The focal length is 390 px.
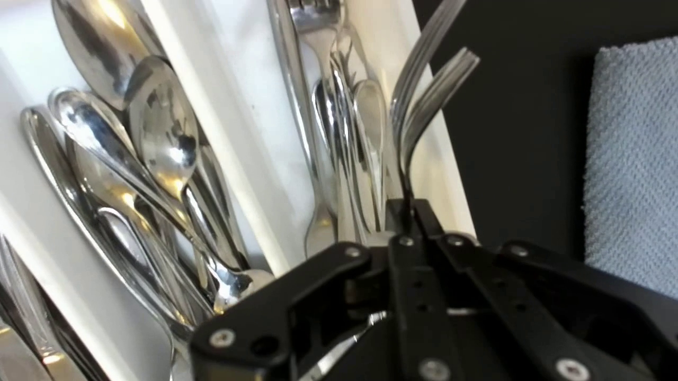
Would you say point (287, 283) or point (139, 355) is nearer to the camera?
point (287, 283)

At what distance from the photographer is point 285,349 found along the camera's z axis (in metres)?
0.09

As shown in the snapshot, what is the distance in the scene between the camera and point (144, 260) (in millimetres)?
213

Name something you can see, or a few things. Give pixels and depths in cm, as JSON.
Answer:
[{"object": "spoon", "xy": [161, 121], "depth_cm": 19.6}]

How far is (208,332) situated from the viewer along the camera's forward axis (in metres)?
0.09

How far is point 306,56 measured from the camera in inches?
8.07

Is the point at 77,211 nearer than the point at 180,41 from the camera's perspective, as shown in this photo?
No

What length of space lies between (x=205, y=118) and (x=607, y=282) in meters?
0.16

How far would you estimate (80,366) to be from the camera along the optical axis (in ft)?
0.71

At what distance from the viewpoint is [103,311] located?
0.639 feet

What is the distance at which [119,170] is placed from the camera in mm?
191

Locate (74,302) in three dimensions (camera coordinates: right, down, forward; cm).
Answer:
(-12.4, 5.2, 18.1)

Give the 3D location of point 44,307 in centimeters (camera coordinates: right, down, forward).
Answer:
(-15.6, 6.1, 20.4)

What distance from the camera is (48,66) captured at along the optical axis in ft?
0.61

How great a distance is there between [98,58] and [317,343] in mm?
163

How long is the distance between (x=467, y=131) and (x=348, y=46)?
8.7 centimetres

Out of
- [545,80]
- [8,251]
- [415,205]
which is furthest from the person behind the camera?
[545,80]

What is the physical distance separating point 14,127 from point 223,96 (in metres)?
0.10
